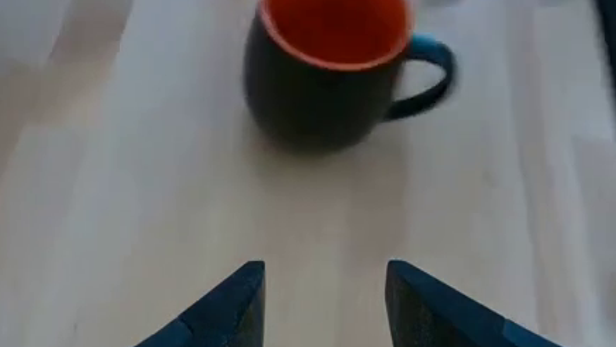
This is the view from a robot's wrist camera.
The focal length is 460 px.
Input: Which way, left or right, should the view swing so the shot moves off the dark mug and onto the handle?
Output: Right.
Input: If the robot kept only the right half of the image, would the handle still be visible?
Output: Yes.
